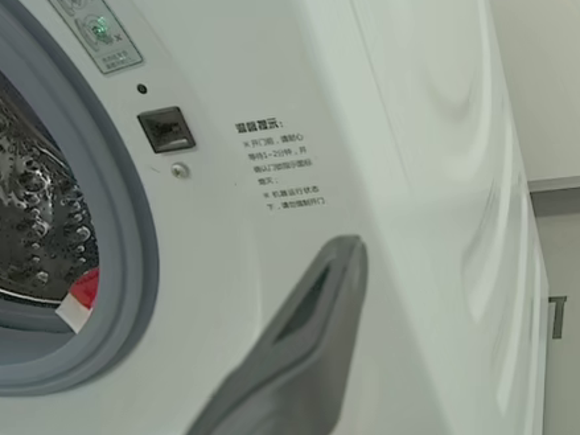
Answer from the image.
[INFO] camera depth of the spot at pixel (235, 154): 12 inches
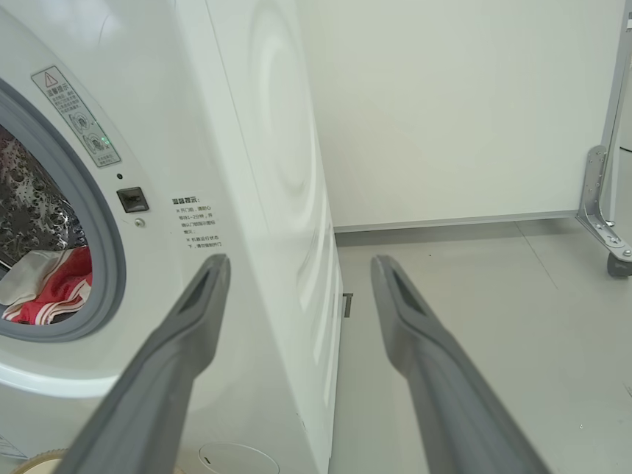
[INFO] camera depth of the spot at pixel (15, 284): 18 inches
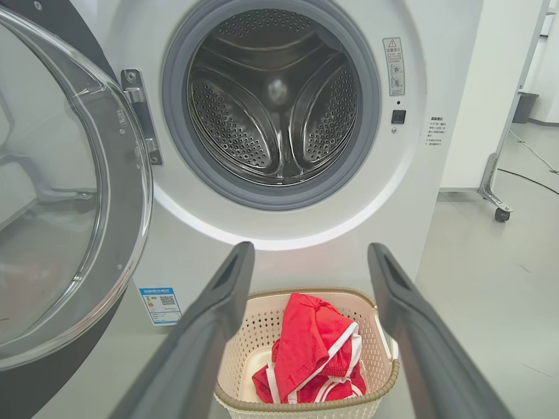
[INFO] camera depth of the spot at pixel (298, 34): 18 inches
